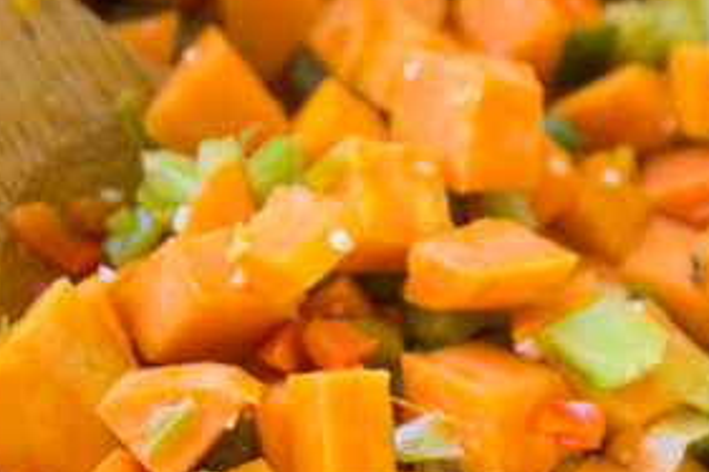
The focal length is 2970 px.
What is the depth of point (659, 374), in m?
0.444
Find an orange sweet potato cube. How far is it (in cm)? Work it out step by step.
Position in the image: (44, 392)
Edges: (16, 468), (74, 289)
Apparent span = √((74 - 16)² + (468 - 289)²) = 188 px
Actual span ≈ 2.8 cm
Distance from the camera = focal length × actual span / apparent span = 2970 × 2.8 / 188 = 44.2 cm
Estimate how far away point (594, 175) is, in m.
0.477
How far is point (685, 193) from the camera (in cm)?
47.9
